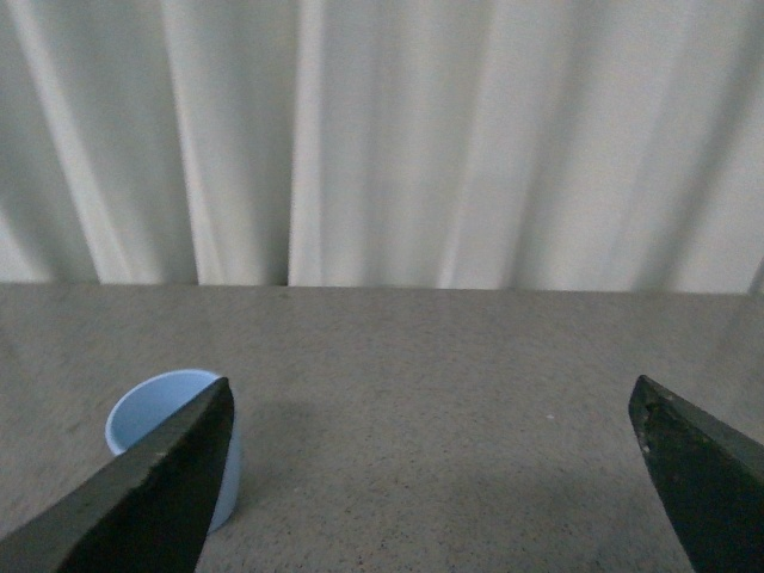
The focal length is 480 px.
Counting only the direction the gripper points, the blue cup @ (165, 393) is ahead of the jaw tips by 7 in.
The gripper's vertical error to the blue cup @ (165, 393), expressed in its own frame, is 7 in down.
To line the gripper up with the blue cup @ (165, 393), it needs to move 7 in left.
